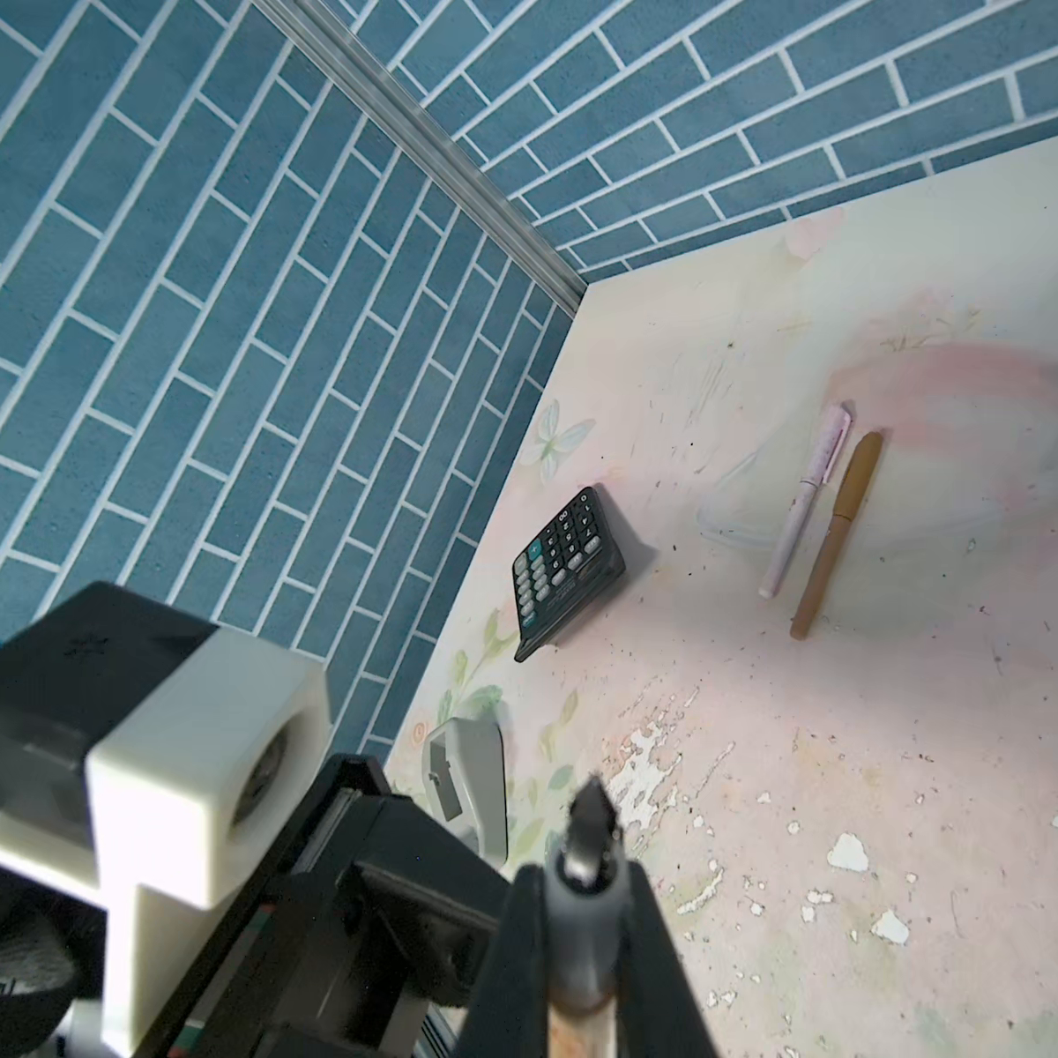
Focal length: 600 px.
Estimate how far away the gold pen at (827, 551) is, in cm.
38.0
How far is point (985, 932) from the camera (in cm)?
27.3
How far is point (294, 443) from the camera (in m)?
0.621
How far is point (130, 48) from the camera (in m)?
0.505
